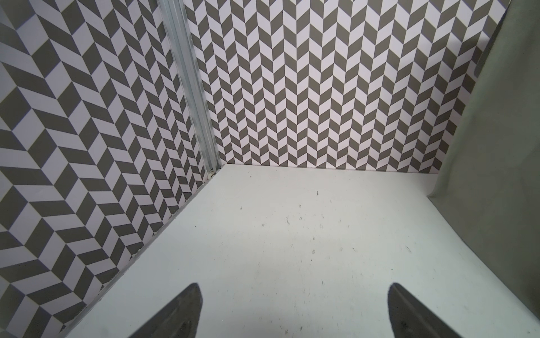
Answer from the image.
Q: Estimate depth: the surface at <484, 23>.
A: 13.1 inches.
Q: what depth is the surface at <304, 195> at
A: 14.7 inches.
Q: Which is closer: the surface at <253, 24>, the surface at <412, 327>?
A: The surface at <412, 327>.
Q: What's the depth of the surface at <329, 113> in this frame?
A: 17.6 inches.
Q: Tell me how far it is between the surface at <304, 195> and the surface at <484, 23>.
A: 16.8 inches.
